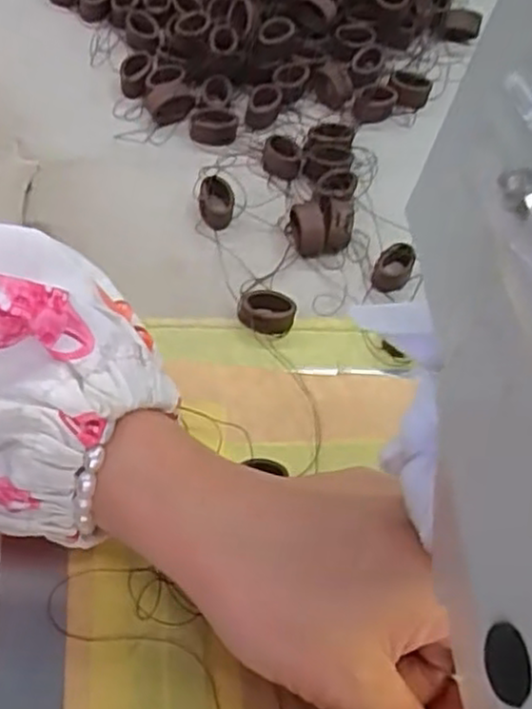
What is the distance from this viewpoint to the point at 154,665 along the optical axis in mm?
213

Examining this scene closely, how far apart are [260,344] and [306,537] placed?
11.9cm

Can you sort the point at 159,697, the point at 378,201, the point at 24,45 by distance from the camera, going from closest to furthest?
the point at 159,697
the point at 378,201
the point at 24,45

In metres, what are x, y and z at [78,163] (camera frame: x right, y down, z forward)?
(-0.083, -0.082, 0.328)

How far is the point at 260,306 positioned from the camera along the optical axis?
0.291 meters

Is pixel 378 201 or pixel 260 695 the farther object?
pixel 378 201

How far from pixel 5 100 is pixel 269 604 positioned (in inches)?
10.68

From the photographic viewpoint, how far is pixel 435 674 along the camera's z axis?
0.208 metres

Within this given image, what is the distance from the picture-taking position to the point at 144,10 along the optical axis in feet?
1.258

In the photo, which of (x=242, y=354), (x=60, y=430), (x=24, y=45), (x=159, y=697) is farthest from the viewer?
(x=24, y=45)

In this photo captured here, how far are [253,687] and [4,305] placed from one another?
13.4cm

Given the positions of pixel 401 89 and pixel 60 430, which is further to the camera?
pixel 401 89

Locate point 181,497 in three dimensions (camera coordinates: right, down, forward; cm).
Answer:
(-2.3, 3.8, 18.8)

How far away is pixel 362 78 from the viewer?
0.386m

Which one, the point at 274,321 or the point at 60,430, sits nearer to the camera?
the point at 60,430

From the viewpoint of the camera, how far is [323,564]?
18.3cm

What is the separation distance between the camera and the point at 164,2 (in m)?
0.387

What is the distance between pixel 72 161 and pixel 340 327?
0.139m

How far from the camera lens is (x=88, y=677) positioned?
20.8 cm

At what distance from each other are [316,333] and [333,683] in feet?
0.486

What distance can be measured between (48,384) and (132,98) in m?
0.215

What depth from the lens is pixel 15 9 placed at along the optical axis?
0.388m

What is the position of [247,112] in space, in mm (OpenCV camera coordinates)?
(-10, -109, 358)
